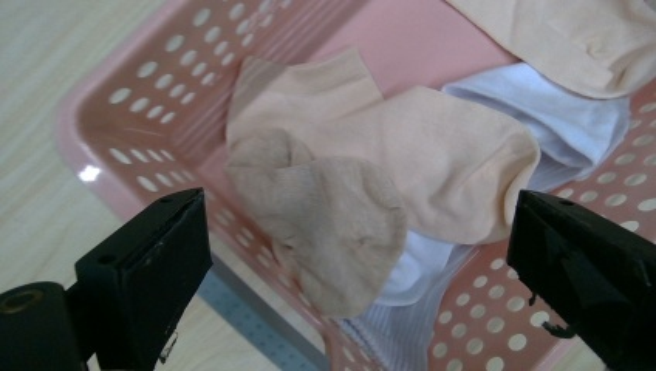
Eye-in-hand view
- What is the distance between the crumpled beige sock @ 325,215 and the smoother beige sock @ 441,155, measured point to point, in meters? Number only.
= 0.080
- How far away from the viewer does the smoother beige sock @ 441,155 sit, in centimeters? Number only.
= 19.3
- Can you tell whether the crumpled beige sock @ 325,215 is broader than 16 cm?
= Nope.
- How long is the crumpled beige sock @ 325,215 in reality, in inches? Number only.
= 4.3
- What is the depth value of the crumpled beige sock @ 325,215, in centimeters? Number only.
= 16.2
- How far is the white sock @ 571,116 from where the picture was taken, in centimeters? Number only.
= 19.4
